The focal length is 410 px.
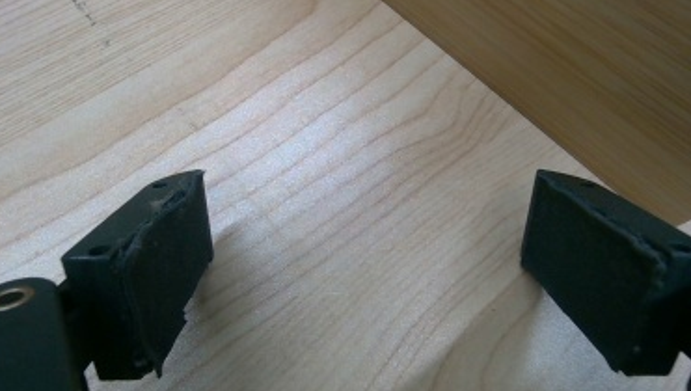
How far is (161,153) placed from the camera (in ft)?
0.37

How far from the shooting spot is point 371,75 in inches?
4.92

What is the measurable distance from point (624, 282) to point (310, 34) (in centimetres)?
11.0

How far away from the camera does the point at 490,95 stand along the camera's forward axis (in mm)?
122

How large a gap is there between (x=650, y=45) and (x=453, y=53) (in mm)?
55

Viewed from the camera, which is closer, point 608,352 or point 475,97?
point 608,352

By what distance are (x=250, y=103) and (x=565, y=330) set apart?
10.2 centimetres

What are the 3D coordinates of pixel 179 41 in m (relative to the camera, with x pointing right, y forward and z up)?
(-0.053, 0.130, 0.049)

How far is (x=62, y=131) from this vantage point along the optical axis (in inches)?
4.49

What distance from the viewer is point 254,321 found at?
9.3 cm

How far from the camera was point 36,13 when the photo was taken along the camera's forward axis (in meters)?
0.13

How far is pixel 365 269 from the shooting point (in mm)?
99

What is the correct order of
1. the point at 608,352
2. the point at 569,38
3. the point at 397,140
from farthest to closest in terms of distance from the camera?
the point at 397,140, the point at 569,38, the point at 608,352

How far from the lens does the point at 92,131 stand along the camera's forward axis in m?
0.11

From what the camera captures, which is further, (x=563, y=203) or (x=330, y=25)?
(x=330, y=25)

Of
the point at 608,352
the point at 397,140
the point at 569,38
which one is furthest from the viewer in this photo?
the point at 397,140

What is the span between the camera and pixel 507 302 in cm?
9.6

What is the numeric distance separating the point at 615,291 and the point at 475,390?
0.121ft

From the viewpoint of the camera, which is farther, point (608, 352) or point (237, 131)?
point (237, 131)

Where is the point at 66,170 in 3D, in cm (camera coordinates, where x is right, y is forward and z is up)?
(-7.6, 10.8, 0.7)

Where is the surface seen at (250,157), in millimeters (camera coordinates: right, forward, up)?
(-26, 112, 10)

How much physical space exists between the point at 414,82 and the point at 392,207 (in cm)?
4.3

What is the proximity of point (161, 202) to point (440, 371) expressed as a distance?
2.69 inches
